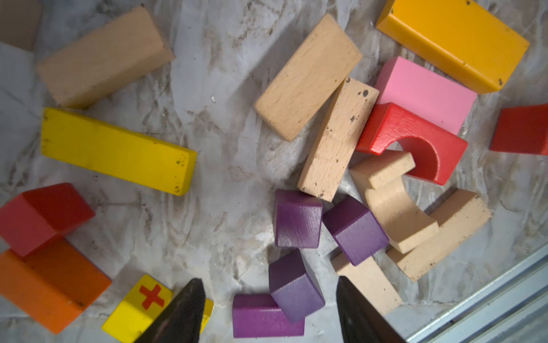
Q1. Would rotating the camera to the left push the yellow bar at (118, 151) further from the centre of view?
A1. no

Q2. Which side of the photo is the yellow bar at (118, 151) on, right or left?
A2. left

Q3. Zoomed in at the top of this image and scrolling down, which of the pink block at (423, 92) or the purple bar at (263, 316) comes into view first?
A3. the pink block

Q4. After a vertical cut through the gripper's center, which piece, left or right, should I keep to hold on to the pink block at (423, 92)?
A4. right

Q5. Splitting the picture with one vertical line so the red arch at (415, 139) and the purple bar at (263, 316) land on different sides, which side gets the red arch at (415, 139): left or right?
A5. right

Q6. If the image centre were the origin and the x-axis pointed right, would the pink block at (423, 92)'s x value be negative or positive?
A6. positive

